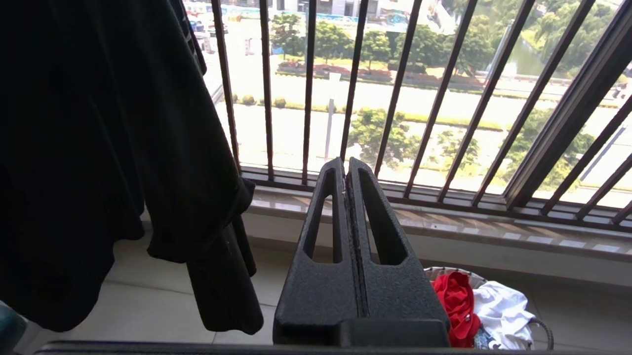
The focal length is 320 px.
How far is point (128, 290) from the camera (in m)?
1.24
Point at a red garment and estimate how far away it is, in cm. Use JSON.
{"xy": [453, 289], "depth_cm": 87.5}
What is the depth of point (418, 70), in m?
0.90
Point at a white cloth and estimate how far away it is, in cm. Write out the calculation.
Location: (499, 301)
Edge pixels: (477, 315), (533, 315)
Size in pixels = 533 - 477 = 56 px
Actual size ~ 14.4 cm
Depth = focal length * actual size / size in pixels = 320 * 14.4 / 56 = 82.3 cm
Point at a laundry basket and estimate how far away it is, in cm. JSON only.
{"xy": [442, 271], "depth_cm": 95.8}
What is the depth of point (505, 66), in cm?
86.0
